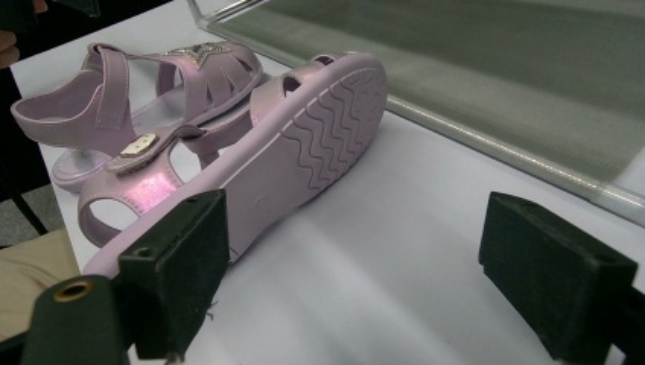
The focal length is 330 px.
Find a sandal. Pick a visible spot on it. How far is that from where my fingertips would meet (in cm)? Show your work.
Where the fingertips would meet: at (347, 207), depth ≈ 11.2 cm
Sandal: at (76, 128), depth ≈ 20.9 cm
Ahead = object depth - fingertip depth = 20.9 - 11.2 = 9.7 cm
Right of the fingertips ≈ -16.5 cm
Down from the fingertips ≈ -4.3 cm
Straight-line distance = sqrt(ahead^2 + right^2 + down^2) = sqrt(9.7^2 + (-16.5)^2 + (-4.3)^2) = 19.6 cm
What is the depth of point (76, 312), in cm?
5.4
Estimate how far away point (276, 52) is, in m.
0.32
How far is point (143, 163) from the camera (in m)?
0.14
